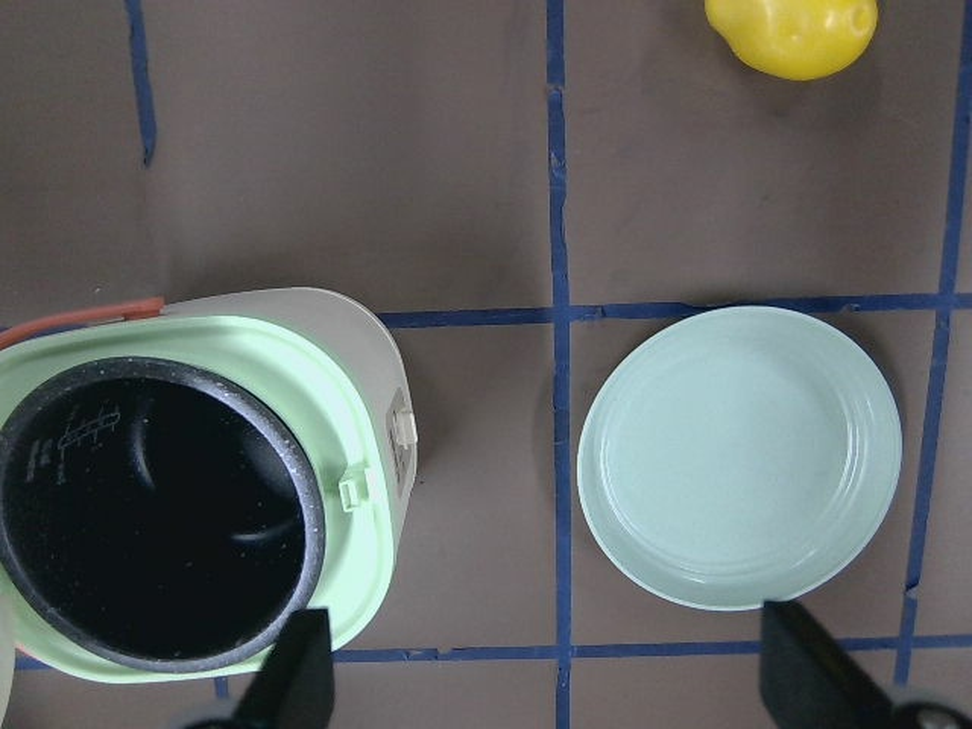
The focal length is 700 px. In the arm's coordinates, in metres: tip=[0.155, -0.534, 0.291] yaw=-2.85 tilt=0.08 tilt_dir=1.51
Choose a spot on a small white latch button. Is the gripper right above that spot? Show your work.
Small white latch button: pixel (401, 430)
Going straight down, the gripper lands at: (522, 377)
Error right in the picture: about -0.063 m
Error up in the picture: about -0.007 m
Picture right, in the arm's axes = (cos(yaw), sin(yaw)) = (cos(-2.85), sin(-2.85)) = (-0.958, -0.287)
Picture up, in the arm's axes = (-sin(yaw), cos(yaw)) = (0.287, -0.958)
Move = error right * picture right + error up * picture up = -0.063 * (-0.958, -0.287) + (-0.007) * (0.287, -0.958) = (0.058, 0.025) m
Goal = tip + move = (0.155, -0.534) + (0.058, 0.025) = (0.213, -0.509) m
Distance to move = sqrt(0.058^2 + 0.025^2) = 0.063 m
Lined up (within 0.02 m)? 0.063 >= 0.02, so no
